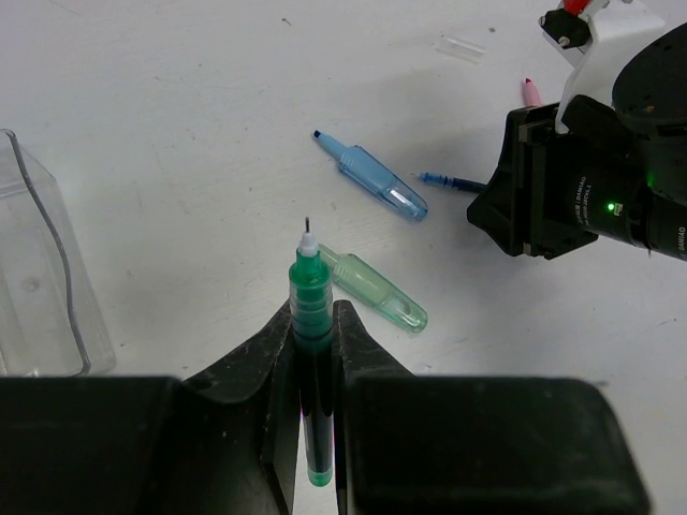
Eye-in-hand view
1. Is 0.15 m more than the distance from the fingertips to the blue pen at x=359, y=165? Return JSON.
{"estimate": false}
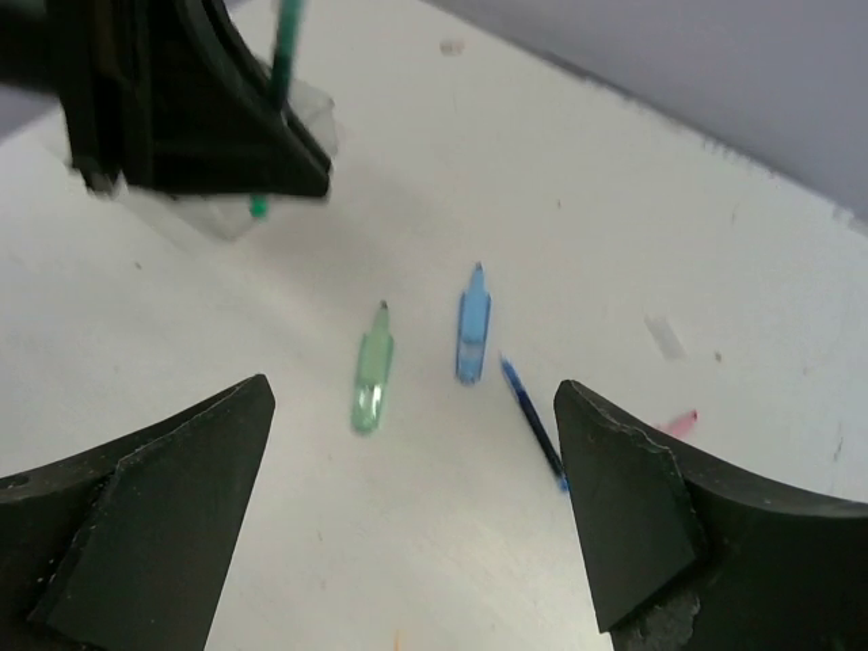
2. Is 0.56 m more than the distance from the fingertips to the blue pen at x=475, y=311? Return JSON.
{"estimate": true}
